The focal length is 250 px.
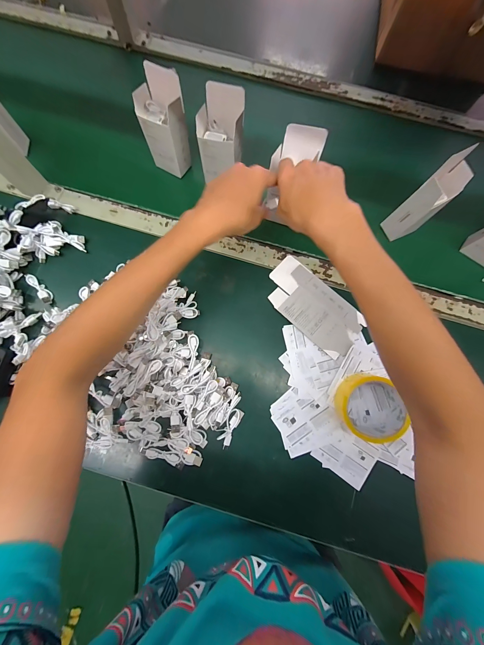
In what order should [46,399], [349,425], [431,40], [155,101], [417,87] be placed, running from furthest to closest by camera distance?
[417,87]
[431,40]
[155,101]
[349,425]
[46,399]

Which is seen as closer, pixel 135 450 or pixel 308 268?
pixel 135 450

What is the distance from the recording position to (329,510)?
1.281ft

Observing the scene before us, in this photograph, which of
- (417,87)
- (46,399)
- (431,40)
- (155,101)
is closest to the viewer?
(46,399)

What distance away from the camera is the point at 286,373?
0.423m

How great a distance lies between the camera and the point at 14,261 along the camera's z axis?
16.67 inches

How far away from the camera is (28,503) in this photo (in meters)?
0.201

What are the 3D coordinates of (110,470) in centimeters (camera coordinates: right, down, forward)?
(-19.8, 22.3, 38.0)

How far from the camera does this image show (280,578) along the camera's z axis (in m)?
0.261

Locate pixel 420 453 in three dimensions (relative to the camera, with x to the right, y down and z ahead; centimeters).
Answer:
(17.1, 12.6, 24.1)

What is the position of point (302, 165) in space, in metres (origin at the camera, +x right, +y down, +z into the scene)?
(0.080, -0.207, 0.332)

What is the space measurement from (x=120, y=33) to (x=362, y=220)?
71.7 centimetres

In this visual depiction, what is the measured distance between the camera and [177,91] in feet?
1.306

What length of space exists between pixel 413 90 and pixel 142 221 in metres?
0.680

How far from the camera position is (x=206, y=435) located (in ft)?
1.299

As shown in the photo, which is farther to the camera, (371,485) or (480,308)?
(480,308)

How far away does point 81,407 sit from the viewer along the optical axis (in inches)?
10.02

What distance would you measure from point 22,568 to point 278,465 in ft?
1.017

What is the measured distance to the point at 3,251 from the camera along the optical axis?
16.57 inches

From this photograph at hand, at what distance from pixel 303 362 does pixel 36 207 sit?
534mm

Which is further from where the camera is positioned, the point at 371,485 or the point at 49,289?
the point at 49,289

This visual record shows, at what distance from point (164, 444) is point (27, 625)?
0.221m

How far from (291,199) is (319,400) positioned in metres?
0.306
